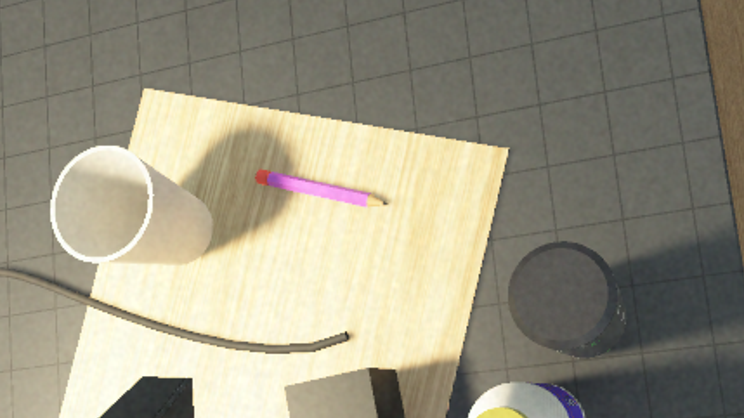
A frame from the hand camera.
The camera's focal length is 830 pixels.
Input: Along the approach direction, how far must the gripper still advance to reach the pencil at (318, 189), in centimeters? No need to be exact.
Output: About 43 cm
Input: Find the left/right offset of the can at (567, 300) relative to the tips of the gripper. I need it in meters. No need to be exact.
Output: Right by 0.06 m
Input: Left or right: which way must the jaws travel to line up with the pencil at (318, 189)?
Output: Left
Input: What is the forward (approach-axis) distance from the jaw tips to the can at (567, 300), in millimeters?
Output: About 238 mm
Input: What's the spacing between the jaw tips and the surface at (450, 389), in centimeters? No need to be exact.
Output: About 39 cm
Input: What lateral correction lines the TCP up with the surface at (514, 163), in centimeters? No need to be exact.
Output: Right by 6 cm
